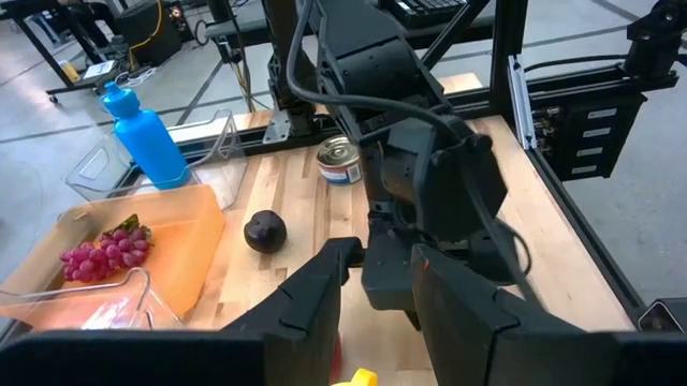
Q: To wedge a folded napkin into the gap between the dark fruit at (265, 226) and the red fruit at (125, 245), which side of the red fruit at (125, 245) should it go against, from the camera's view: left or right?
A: Right
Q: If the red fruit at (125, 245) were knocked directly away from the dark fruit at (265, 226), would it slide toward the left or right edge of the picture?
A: Left
